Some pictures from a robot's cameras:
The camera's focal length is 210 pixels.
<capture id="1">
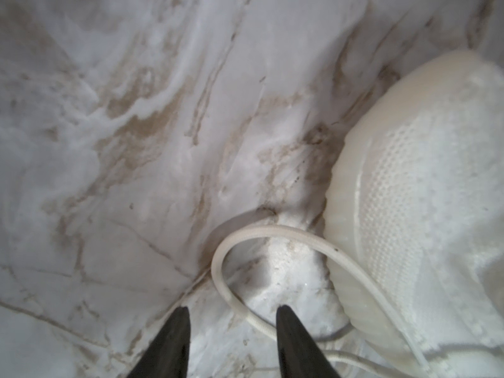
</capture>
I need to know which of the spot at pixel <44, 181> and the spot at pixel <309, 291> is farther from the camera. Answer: the spot at pixel <309, 291>
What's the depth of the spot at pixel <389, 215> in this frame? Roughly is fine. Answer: 0.07 metres
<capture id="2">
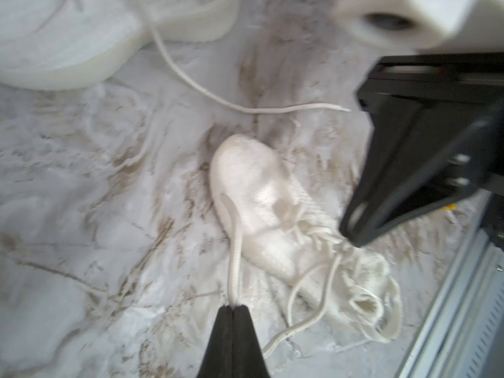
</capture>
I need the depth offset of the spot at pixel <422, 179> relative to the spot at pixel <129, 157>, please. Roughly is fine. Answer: -0.08 metres
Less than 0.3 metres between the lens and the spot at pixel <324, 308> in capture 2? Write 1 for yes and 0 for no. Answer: 1
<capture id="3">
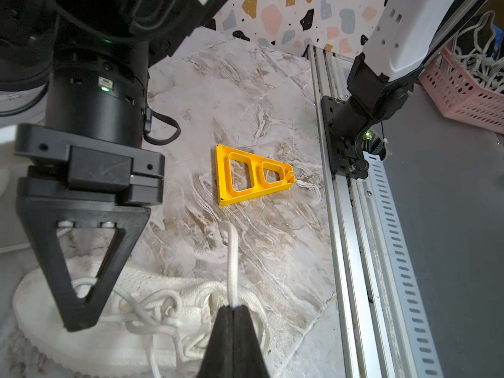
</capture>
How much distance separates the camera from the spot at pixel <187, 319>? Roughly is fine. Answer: 0.17 metres
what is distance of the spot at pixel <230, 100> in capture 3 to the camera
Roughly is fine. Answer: 0.43 metres
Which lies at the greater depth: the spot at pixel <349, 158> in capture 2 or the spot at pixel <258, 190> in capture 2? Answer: the spot at pixel <349, 158> in capture 2
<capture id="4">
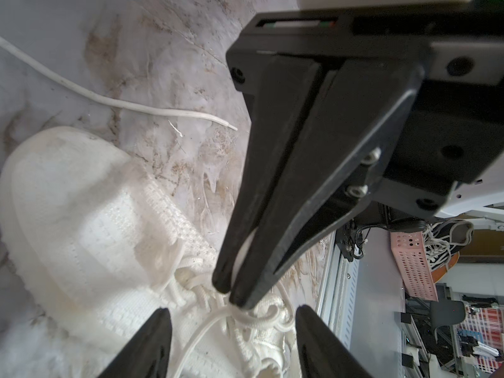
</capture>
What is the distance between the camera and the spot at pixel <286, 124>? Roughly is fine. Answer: 0.07 metres
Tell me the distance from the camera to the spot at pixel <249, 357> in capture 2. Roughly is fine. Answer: 0.06 metres
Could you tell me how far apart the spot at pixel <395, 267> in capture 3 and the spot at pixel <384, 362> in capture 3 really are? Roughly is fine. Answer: 0.13 metres
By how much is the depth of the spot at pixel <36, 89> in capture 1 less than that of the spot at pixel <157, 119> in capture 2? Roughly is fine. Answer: 0.13 metres
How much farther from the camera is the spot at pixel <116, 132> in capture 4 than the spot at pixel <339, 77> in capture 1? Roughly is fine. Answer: 0.06 metres
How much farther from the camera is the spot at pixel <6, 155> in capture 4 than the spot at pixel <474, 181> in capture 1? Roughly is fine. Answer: 0.03 metres
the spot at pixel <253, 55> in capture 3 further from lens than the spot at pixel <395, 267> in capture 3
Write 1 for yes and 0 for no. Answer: 1
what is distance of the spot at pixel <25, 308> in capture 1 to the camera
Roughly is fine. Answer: 0.08 metres
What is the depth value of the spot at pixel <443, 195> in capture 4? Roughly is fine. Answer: 0.09 metres
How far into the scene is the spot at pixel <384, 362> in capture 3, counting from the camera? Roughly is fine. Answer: 0.27 metres
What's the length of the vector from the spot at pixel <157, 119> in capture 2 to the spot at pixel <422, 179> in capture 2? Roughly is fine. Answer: 0.21 metres
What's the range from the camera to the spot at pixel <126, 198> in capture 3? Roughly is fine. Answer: 0.12 metres
